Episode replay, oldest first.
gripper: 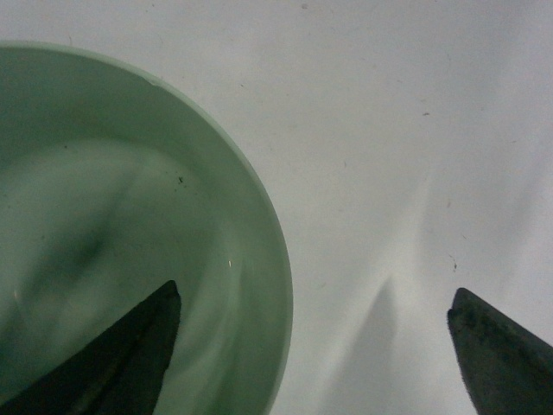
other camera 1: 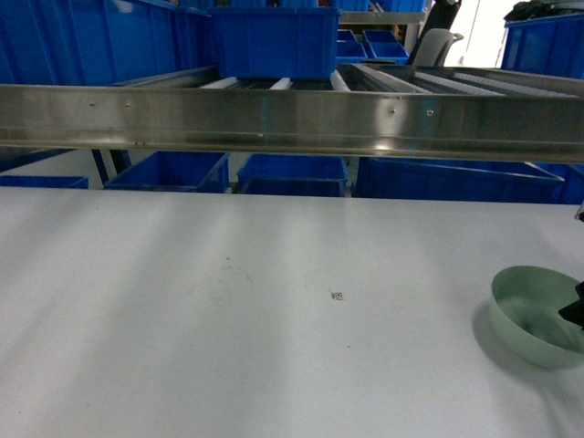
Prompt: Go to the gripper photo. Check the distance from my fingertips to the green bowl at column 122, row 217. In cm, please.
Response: 6.9

